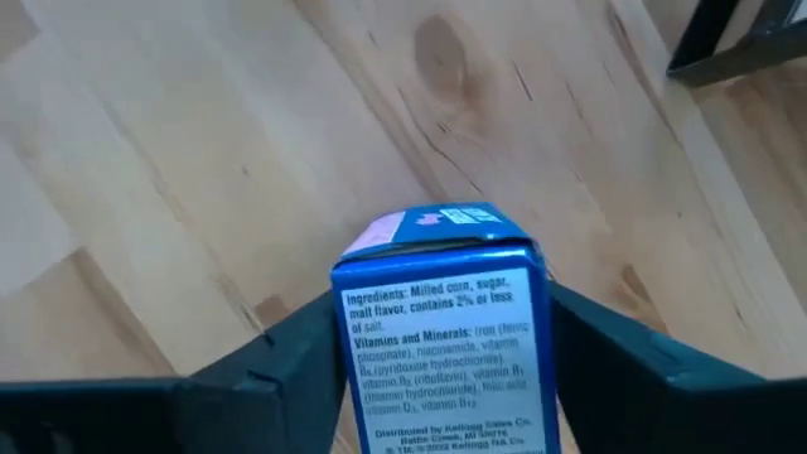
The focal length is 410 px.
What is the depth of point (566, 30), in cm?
13.7
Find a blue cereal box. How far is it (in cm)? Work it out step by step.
Location: (441, 296)
Edge pixels: (341, 340), (549, 325)
Span in the image = sqrt((549 - 341)^2 + (340 - 325)^2) = 209 px
Real span: about 4.0 cm
Distance = focal length * real span / span in the image = 410 * 4.0 / 209 = 7.8 cm
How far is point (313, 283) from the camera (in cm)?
15.8
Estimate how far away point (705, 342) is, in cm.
15.2
